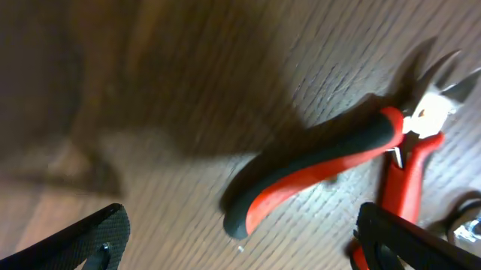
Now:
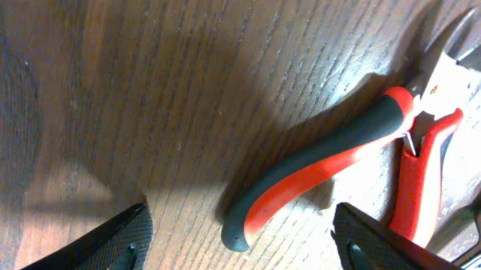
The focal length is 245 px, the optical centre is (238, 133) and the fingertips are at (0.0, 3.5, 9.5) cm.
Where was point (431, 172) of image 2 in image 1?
[413, 186]
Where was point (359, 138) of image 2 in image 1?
[356, 146]
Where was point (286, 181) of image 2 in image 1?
[289, 178]
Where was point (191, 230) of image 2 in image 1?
[194, 217]
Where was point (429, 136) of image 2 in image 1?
[414, 152]
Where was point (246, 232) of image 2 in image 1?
[247, 221]
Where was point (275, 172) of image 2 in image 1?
[279, 170]
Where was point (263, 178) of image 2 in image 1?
[267, 175]
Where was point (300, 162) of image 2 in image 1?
[303, 162]
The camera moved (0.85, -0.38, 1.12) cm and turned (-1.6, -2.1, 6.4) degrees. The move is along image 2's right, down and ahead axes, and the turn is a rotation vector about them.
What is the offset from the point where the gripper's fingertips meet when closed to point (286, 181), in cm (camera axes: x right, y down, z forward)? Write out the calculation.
Match in image 1: (289, 178)
Lens distortion: small
Corrected for the turn = (289, 178) rotated by (1.6, 2.1, -6.4) degrees = (303, 165)
Shift in x = 303 − 286 = 17 px
Pixels from centre = 303 − 238 = 65 px
Depth = (focal length × move right − pixels from centre × move ahead) ÷ shift = (245 × 0.85 − 65 × 1.12) ÷ 17 = (208.25 − 72.8) ÷ 17 = 135.45 ÷ 17 = 8.0 cm
Right of the camera = (x − centre x) × depth ÷ focal length = (286 − 238) × 8.0 ÷ 245 = 1.6 cm
Down from the camera = (y − centre y) × depth ÷ focal length = (181 − 133) × 8.0 ÷ 245 = 1.6 cm
Offset = (right, down, depth) − fingertips = (1.6, 1.6, 8.0) − (0.0, 3.5, 9.5) = (1.6, -1.9, -1.5) cm
Would closing now pinch that exact spot? no
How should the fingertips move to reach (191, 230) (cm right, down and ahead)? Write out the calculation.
Match in image 1: (194, 217)
Lens distortion: small
Corrected for the turn = (194, 217) rotated by (1.6, 2.1, -6.4) degrees = (213, 213)
Shift in x = 213 − 191 = 22 px
Pixels from centre = 213 − 238 = -25 px
Depth = (focal length × move right − pixels from centre × move ahead) ÷ shift = (245 × 0.85 − (-25) × 1.12) ÷ 22 = (208.25 − (-28)) ÷ 22 = 236.25 ÷ 22 = 10.7 cm
Right of the camera = (x − centre x) × depth ÷ focal length = (191 − 238) × 10.7 ÷ 245 = -2.1 cm
Down from the camera = (y − centre y) × depth ÷ focal length = (230 − 133) × 10.7 ÷ 245 = 4.2 cm
Offset = (right, down, depth) − fingertips = (-2.1, 4.2, 10.7) − (0.0, 3.5, 9.5) = (-2.1, 0.7, 1.2) cm
Would closing now pinch that exact spot? maybe
